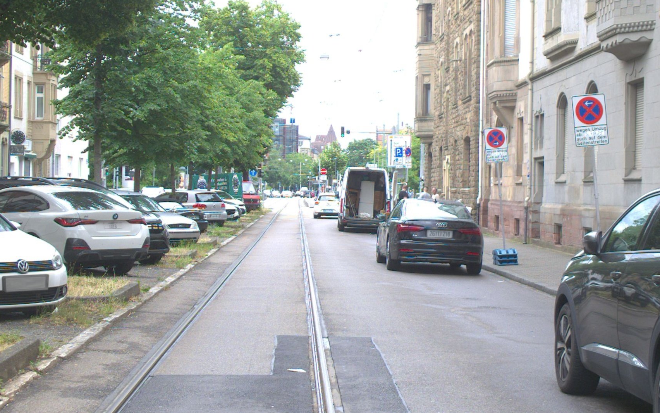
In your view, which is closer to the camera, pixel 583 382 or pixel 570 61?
pixel 583 382

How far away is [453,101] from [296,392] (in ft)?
175

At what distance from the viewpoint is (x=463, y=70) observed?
55.5m

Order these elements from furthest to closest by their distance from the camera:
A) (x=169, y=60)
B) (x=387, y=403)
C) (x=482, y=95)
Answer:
(x=482, y=95) → (x=169, y=60) → (x=387, y=403)

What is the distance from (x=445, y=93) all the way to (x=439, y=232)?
40.2 m

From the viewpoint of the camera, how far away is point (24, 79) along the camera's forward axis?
71104 mm

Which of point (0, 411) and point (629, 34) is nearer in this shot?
point (0, 411)

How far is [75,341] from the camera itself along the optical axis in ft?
40.4

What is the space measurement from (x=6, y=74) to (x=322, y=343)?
57.2 meters

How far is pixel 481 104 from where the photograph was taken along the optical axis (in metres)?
49.7

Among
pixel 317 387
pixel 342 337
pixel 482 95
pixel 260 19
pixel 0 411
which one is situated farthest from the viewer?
pixel 260 19

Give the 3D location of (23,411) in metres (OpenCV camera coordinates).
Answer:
(-2.04, 1.35, 8.82)

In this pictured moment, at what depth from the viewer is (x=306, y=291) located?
19.7 metres

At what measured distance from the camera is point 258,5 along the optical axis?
77.2 m

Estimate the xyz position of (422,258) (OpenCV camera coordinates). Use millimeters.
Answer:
(1783, 983, 25619)

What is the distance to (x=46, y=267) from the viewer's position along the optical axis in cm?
1412

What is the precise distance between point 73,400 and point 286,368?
2.51 m

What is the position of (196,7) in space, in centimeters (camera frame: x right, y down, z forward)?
(-360, -533, 3589)

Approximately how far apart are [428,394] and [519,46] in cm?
3159

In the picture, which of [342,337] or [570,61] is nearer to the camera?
[342,337]

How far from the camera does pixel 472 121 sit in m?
52.1

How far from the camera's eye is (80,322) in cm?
1379

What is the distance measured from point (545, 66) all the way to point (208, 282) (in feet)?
61.8
